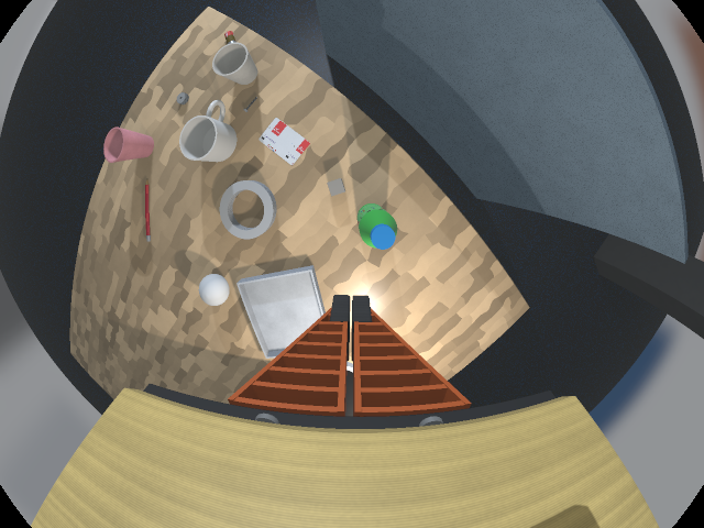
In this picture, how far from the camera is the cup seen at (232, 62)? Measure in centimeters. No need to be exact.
34 cm
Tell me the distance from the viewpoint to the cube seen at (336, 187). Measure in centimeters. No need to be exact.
43 cm
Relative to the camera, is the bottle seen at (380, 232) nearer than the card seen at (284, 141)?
yep
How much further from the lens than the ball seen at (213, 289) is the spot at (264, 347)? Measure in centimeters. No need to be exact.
9 cm
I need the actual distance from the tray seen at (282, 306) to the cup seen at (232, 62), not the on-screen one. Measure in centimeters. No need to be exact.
50 cm
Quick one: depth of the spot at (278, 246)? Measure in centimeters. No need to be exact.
49 cm
